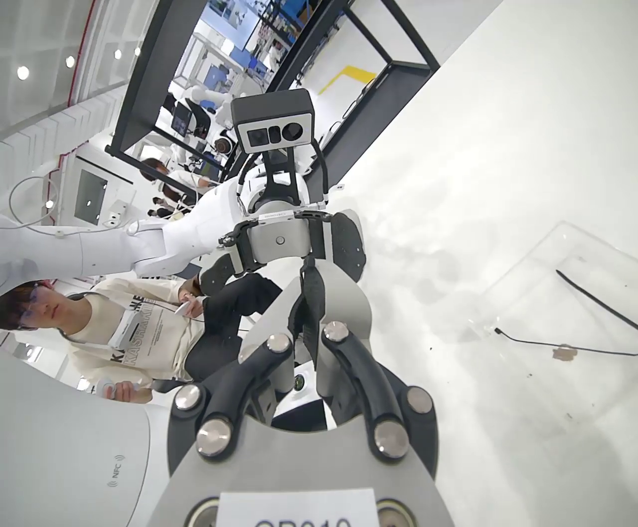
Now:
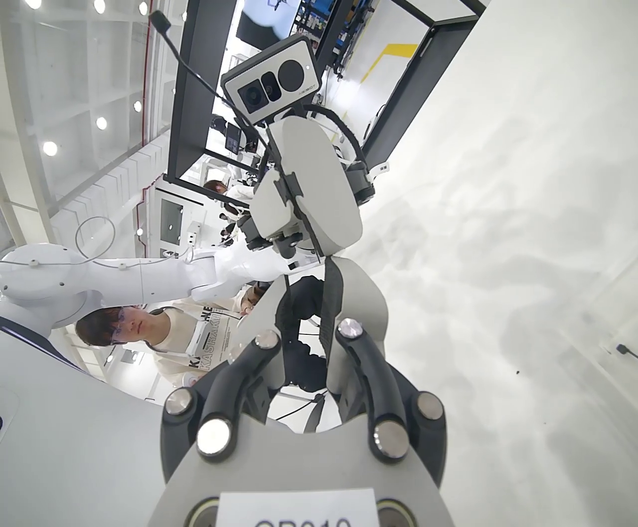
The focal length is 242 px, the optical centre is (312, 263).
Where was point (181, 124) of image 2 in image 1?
[135, 98]
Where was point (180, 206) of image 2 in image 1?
[104, 181]
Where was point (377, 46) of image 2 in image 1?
[338, 63]
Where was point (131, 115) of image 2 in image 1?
[61, 70]
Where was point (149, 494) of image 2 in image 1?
[86, 478]
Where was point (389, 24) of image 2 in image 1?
[350, 47]
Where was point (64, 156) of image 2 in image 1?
out of view
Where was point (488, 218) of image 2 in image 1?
[414, 237]
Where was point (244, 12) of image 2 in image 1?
out of view
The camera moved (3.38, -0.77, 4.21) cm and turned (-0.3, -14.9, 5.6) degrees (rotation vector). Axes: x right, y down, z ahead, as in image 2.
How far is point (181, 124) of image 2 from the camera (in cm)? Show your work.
Same point in image 1: (135, 98)
Lens distortion: too large to triangulate
Estimated depth ≈ 62.1 cm
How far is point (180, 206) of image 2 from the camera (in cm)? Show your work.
Same point in image 1: (104, 181)
Lens distortion: too large to triangulate
Estimated depth ≈ 356.5 cm
